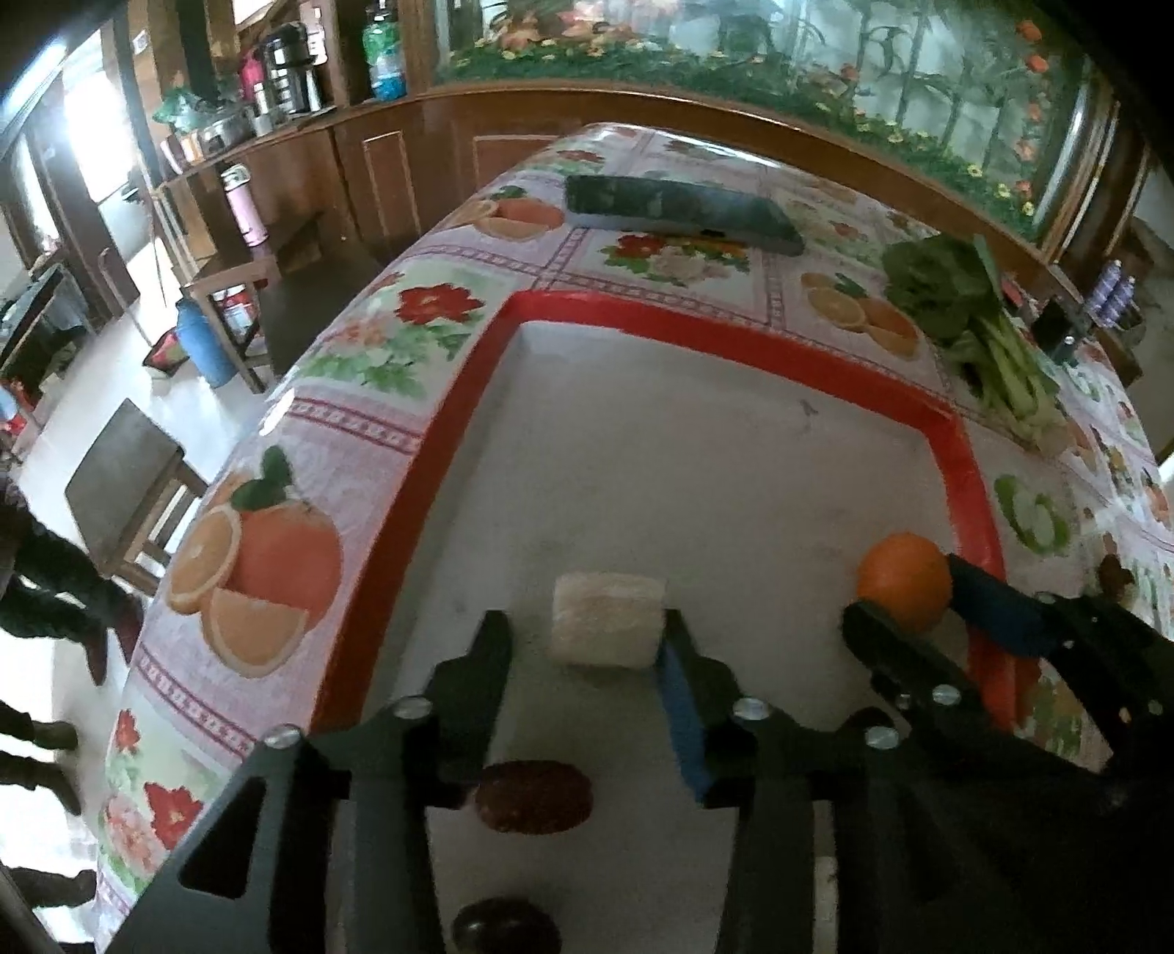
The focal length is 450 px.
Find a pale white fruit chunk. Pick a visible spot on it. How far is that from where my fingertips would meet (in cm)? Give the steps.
Where the fingertips would meet: at (579, 623), depth ≈ 13.1 cm
Pale white fruit chunk: at (609, 617), depth ≈ 10.7 cm
Ahead = object depth - fingertip depth = 10.7 - 13.1 = -2.4 cm
Right of the fingertips ≈ 0.7 cm
Down from the fingertips ≈ -0.8 cm
Distance = sqrt(ahead^2 + right^2 + down^2) = sqrt((-2.4)^2 + 0.7^2 + (-0.8)^2) = 2.6 cm
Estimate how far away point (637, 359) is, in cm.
17.2
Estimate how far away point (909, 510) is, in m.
0.15
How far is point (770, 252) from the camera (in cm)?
24.3
